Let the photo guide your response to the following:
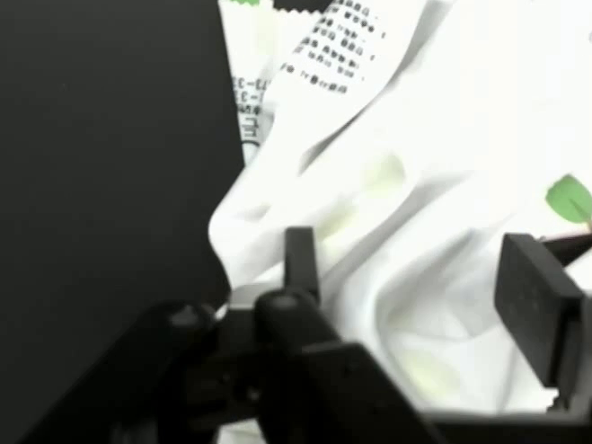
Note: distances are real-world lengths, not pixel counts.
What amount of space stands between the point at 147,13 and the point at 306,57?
0.055 m

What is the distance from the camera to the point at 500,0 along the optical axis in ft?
0.642

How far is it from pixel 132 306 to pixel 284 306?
0.322 feet

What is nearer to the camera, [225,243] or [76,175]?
[225,243]

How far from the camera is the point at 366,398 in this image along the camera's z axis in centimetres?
9.2

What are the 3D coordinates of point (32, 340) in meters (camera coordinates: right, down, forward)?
(-0.083, 0.037, 0.208)

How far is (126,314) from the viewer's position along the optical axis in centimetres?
20.8

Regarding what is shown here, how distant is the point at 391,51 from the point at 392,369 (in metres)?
0.086

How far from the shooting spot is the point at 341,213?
0.554ft

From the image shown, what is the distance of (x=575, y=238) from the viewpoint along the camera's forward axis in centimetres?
20.5

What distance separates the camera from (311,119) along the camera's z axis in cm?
17.6

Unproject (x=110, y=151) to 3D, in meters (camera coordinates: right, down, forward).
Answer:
(-0.057, -0.022, 0.201)

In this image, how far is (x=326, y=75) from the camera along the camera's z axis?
0.178 meters

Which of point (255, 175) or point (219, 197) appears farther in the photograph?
point (219, 197)

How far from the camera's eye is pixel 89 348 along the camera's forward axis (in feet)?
0.686

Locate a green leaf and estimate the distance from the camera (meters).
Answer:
(571, 198), 0.204 meters

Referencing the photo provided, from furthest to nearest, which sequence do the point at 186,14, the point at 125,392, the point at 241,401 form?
1. the point at 186,14
2. the point at 241,401
3. the point at 125,392

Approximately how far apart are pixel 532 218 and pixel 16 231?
0.159 metres
